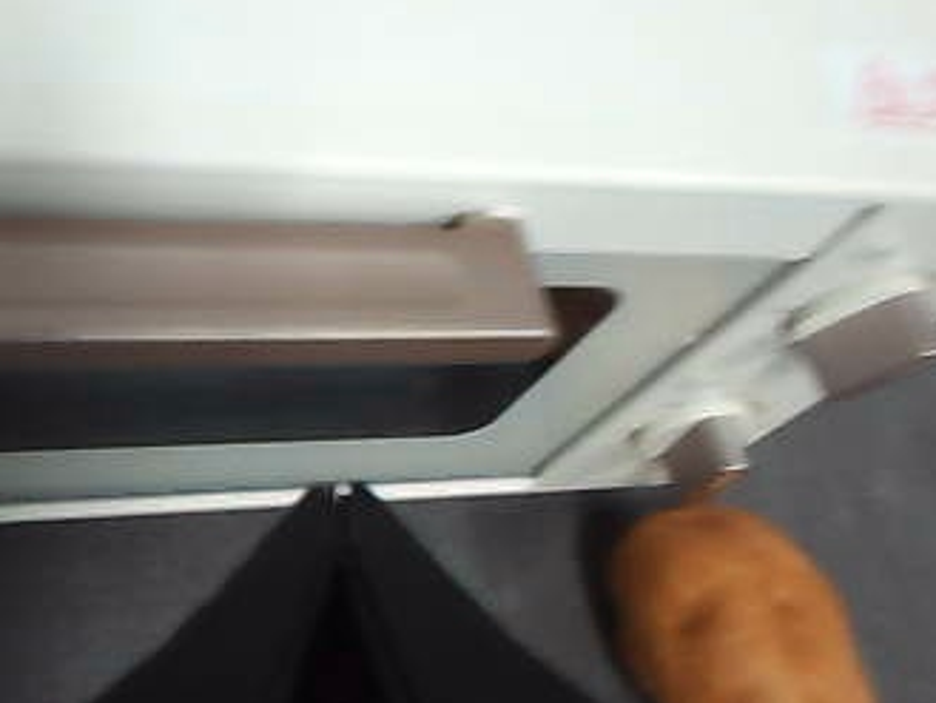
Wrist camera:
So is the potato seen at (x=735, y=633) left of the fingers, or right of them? right
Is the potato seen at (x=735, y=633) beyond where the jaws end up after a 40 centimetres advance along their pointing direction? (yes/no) no
